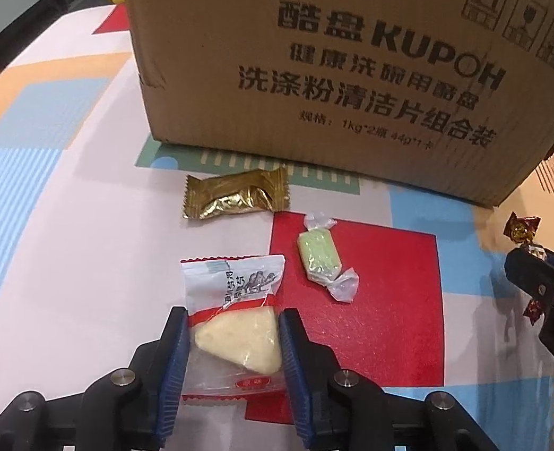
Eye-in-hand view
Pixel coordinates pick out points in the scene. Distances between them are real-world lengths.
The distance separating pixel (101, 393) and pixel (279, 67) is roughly 5.3 inches.
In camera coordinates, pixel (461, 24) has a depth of 3.7 inches.
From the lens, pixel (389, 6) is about 3.8 inches away.
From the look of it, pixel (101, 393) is 2.5 inches from the camera.
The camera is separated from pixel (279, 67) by 5.1 inches.
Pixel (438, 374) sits 5.3 inches from the camera.
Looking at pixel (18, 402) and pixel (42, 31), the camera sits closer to pixel (18, 402).
